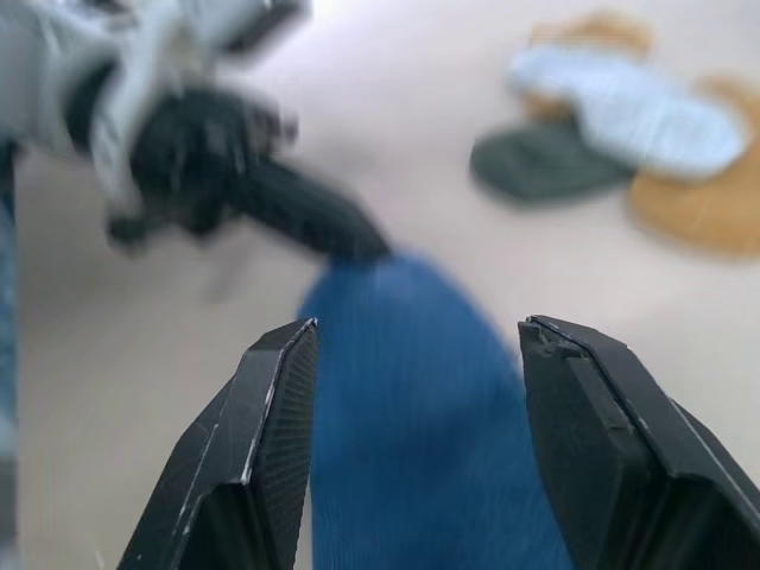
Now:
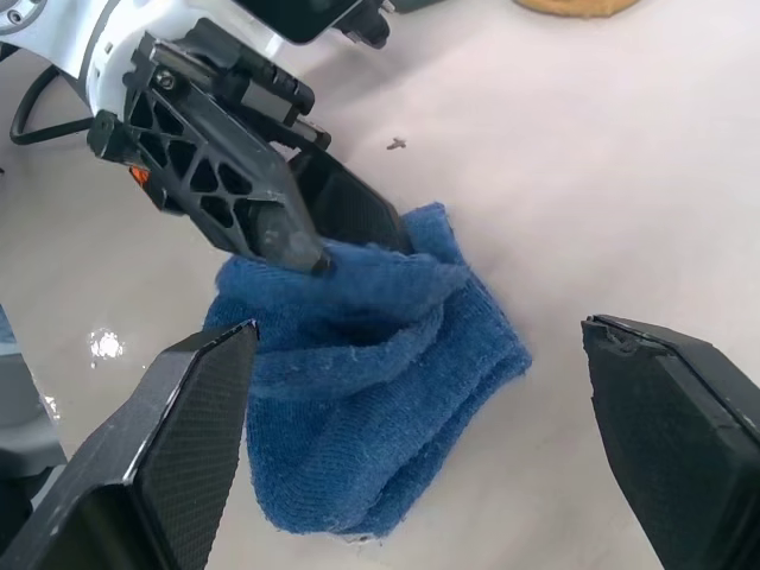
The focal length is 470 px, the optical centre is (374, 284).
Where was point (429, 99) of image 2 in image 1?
[544, 300]
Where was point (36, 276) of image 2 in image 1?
[58, 407]
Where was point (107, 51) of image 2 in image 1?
moved
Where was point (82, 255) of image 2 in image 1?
[118, 395]
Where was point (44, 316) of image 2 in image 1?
[50, 464]
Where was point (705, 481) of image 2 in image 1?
on the gripper
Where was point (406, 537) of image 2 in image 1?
out of view
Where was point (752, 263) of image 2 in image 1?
out of view
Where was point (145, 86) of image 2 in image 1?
moved
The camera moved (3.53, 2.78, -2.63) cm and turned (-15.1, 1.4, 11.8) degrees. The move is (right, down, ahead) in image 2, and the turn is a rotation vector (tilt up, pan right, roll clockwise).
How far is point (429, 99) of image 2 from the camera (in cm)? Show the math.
Same point in image 1: (544, 300)
Lens distortion: small
Without the rotation = (544, 300) rotated by (15.1, -1.4, -11.8) degrees = (524, 140)
Parallax in x = 524 - 429 = 95 px
Pixels from centre = 524 - 374 = 150 px
Depth = (focal length · move right - pixels from centre · move ahead) / parallax = (470 · 3.53 - 150 · (-2.63)) / 95 = (1659.1 - (-394.5)) / 95 = 2053.6 / 95 = 21.6 cm
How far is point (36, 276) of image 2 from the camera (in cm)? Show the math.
Same point in image 1: (58, 407)
Lens distortion: small
Without the rotation = (58, 407) rotated by (15.1, -1.4, -11.8) degrees = (76, 343)
Parallax in y = 343 - 276 = 67 px
Pixels from centre = 343 - 284 = 59 px
Depth = (focal length · move down - pixels from centre · move ahead) / parallax = (470 · 2.78 - 59 · (-2.63)) / 67 = (1306.6 - (-155.17)) / 67 = 1461.77 / 67 = 21.8 cm
